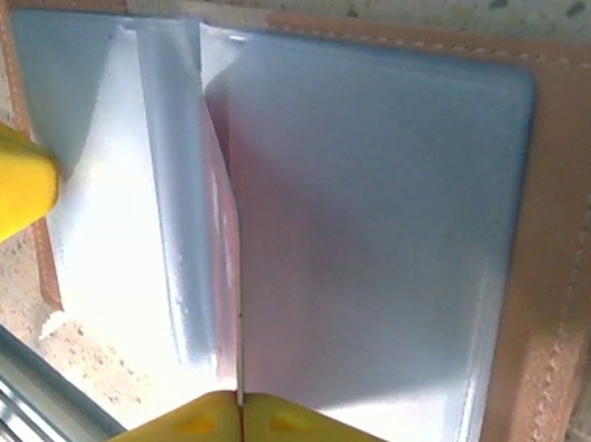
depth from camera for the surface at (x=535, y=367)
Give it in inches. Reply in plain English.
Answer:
The range from the camera to the surface at (x=535, y=367) is 4 inches.
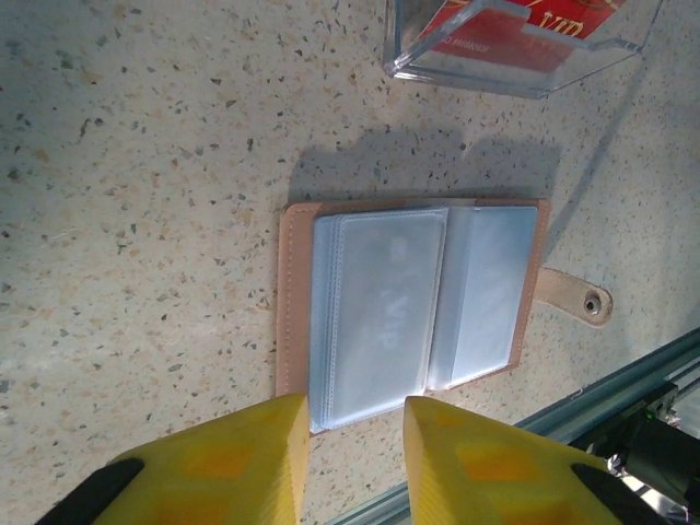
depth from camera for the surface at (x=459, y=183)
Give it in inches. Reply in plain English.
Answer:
The range from the camera to the surface at (x=459, y=183) is 8 inches.
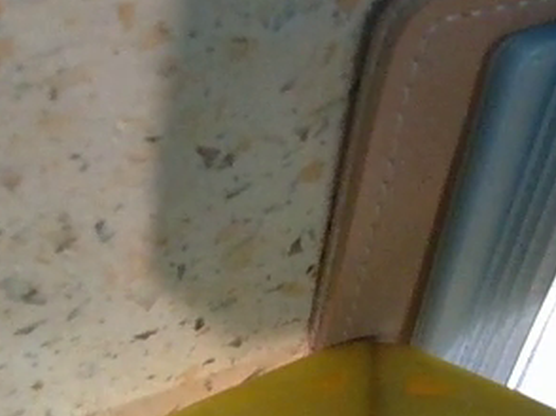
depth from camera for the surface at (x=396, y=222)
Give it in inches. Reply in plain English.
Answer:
The range from the camera to the surface at (x=396, y=222) is 3 inches.
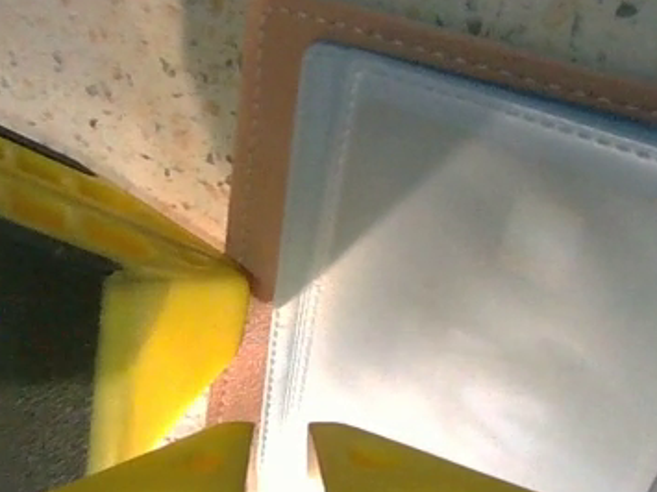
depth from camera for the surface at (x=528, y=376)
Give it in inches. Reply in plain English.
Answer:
The range from the camera to the surface at (x=528, y=376) is 4 inches.
